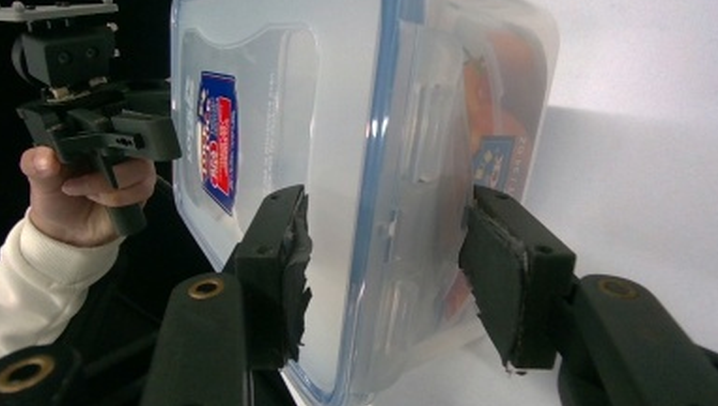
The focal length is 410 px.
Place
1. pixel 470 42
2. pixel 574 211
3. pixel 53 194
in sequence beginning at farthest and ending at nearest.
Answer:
pixel 53 194 → pixel 574 211 → pixel 470 42

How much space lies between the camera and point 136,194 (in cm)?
28.8

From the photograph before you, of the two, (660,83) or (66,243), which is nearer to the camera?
(660,83)

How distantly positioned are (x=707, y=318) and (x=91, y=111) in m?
0.298

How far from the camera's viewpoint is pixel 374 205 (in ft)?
0.255

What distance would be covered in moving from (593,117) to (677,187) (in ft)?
0.120

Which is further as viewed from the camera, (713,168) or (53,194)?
(53,194)

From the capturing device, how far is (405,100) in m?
0.075

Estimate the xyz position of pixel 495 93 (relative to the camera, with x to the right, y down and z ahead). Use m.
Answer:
(0.033, -0.027, 0.099)

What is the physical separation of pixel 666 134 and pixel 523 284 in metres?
0.092

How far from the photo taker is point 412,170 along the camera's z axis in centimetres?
8.2

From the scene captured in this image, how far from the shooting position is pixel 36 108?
0.247 meters

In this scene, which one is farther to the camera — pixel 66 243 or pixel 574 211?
pixel 66 243

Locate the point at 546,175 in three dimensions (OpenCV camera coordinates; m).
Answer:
(0.069, -0.010, 0.152)

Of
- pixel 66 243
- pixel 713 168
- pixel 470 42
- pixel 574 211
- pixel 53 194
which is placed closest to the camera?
pixel 470 42

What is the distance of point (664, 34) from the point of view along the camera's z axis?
0.134 metres

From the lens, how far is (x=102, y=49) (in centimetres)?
27.3

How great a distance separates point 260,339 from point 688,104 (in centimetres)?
13.9

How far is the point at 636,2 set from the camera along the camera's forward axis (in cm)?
14.4

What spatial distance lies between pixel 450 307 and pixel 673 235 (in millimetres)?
69

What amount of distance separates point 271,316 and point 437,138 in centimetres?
4.8

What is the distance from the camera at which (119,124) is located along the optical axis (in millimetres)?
215

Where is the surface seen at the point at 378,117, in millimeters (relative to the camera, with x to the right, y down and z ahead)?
(4, -15, 73)
